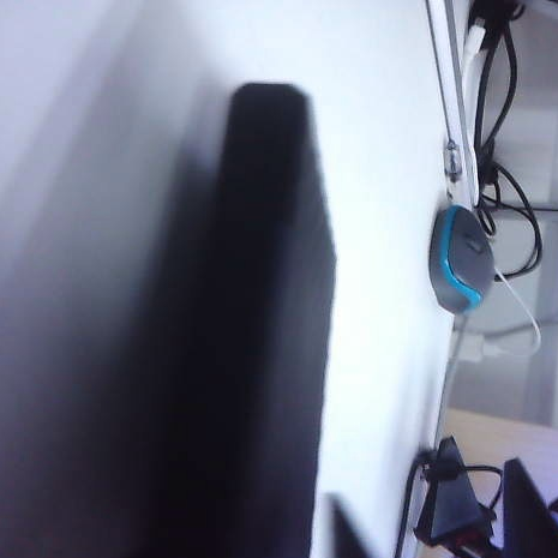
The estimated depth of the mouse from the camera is 405 millimetres.
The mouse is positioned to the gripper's right.
